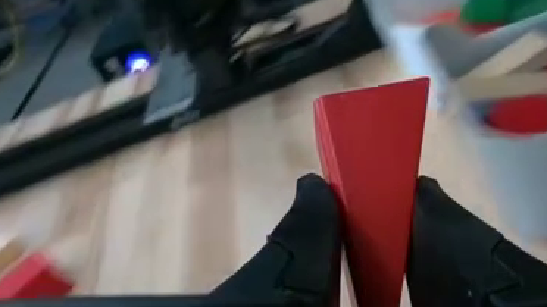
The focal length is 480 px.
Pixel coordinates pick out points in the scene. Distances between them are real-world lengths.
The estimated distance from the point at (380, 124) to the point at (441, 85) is 18.5 centimeters.
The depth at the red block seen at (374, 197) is 9.2 centimeters.
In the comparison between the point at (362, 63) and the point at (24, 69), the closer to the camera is the point at (362, 63).
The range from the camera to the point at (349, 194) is 9.3 centimeters.
